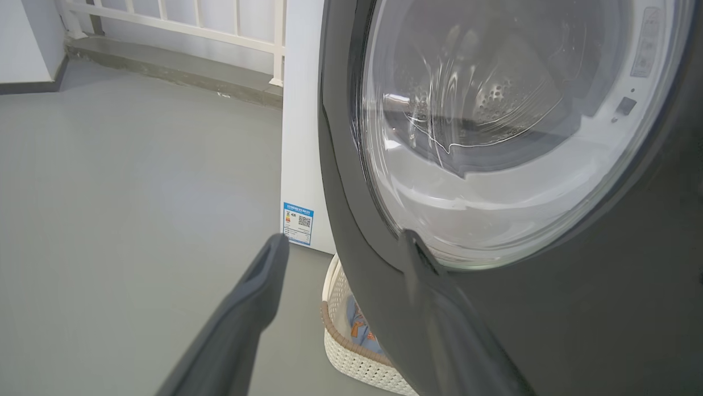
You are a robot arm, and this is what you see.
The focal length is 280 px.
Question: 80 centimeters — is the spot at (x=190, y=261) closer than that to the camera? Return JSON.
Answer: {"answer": true}

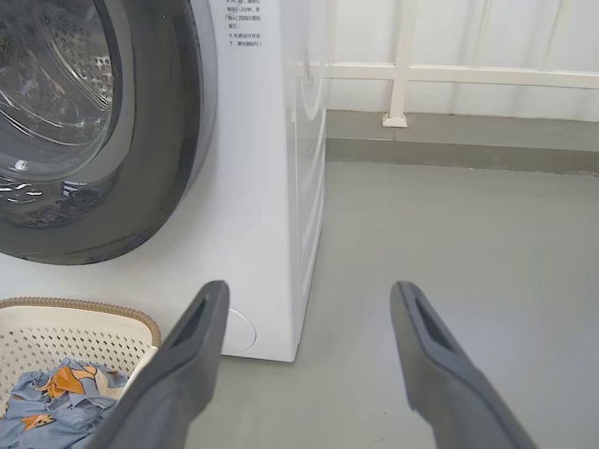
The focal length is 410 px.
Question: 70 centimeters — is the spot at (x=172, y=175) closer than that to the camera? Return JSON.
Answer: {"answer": true}

